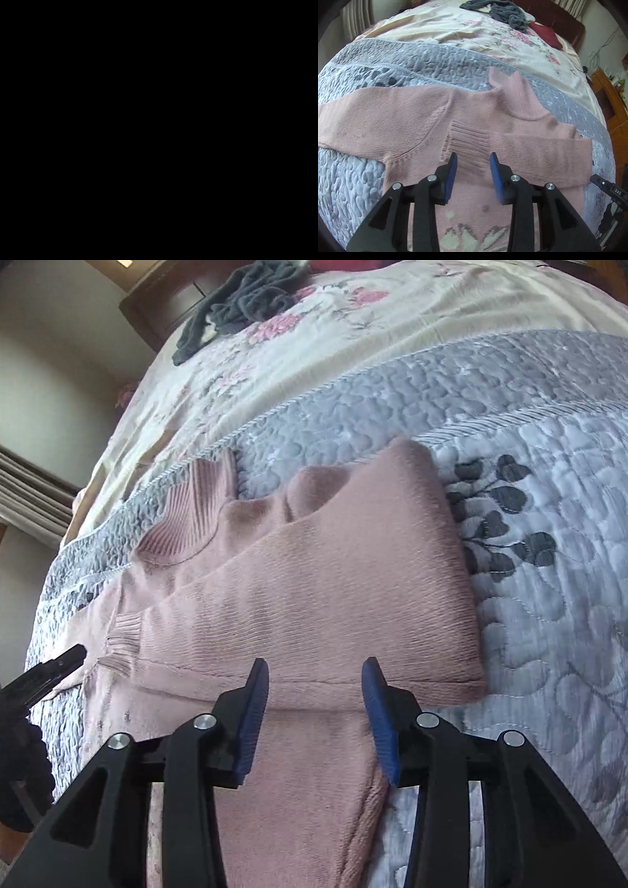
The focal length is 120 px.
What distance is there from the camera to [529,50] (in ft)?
1.506

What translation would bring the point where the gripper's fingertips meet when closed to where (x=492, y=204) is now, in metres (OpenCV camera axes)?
(0.029, 0.083, 0.024)

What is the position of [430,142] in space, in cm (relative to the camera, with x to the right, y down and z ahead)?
(-6.8, 2.4, 17.8)

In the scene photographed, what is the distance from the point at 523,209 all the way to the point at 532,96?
1.018ft

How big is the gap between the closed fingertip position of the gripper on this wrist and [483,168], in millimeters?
61

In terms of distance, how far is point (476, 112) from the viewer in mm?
230

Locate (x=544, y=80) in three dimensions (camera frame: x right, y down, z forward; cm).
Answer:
(26.2, -17.3, 35.8)

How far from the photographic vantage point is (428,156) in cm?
16.7

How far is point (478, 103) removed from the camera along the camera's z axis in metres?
0.237

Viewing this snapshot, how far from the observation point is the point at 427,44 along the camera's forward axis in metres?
0.271

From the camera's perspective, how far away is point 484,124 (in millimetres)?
223

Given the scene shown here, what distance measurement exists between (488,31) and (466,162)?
1.918 ft

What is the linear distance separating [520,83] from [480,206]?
0.298 meters

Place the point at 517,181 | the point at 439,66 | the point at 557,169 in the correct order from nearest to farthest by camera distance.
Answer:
1. the point at 517,181
2. the point at 557,169
3. the point at 439,66

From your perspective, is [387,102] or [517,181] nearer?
[517,181]

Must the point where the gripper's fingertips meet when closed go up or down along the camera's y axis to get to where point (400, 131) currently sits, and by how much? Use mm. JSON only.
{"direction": "up", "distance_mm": 29}

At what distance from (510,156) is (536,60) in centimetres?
47.3

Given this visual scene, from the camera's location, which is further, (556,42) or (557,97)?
(556,42)

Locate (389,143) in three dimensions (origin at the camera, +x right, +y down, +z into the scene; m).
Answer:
(-0.131, 0.025, 0.151)

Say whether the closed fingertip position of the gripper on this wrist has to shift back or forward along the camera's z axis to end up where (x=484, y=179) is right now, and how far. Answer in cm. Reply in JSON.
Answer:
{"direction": "forward", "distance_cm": 4.2}

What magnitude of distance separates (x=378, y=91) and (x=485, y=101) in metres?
0.225

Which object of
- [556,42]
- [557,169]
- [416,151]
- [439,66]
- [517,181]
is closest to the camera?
[517,181]

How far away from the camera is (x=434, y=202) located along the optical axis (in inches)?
2.51

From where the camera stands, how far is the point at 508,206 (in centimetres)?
15.7

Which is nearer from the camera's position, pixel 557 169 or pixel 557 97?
pixel 557 169

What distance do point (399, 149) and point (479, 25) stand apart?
63.3 cm

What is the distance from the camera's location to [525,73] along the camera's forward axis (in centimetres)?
34.3
